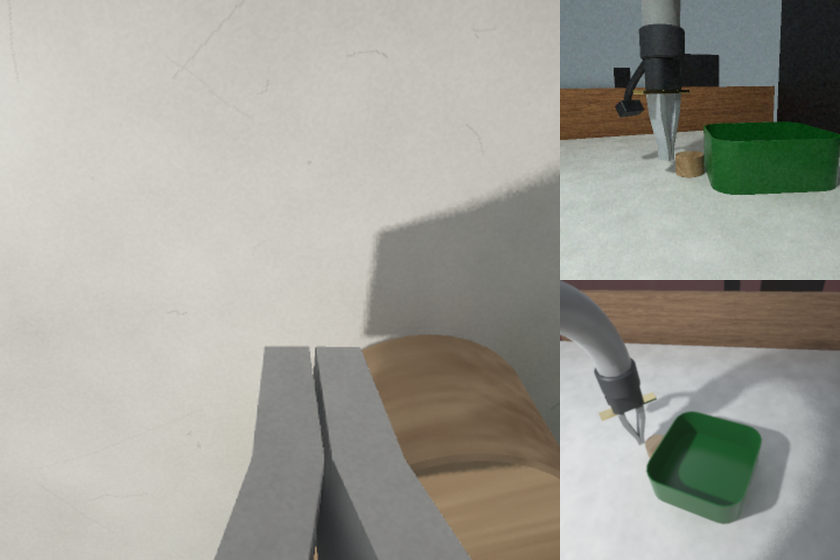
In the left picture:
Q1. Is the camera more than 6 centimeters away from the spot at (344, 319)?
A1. Yes.

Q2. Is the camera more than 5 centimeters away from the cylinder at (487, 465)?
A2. Yes.

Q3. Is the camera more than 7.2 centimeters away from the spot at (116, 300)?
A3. Yes.

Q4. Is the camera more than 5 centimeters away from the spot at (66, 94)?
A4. Yes.

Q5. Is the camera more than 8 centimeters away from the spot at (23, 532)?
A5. Yes.

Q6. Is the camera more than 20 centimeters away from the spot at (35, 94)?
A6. No.

